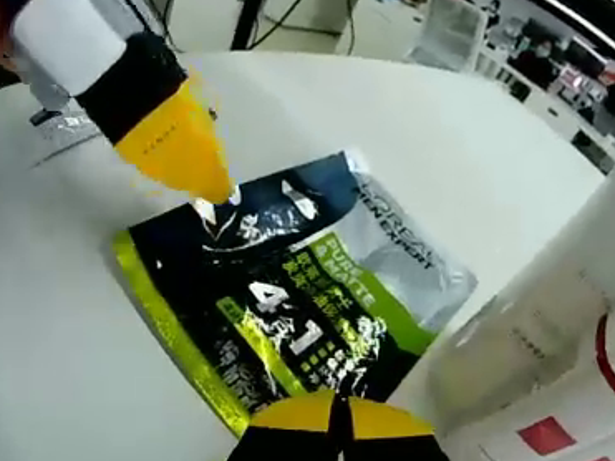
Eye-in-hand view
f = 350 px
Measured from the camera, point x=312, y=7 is two thousand seven hundred forty-two millimetres away.
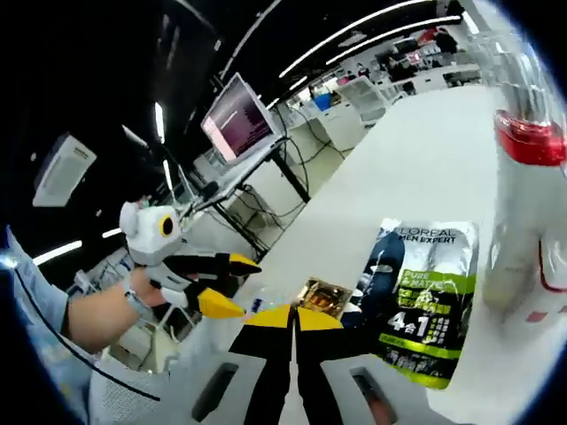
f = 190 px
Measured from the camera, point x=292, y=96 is four thousand one hundred forty-five millimetres away.
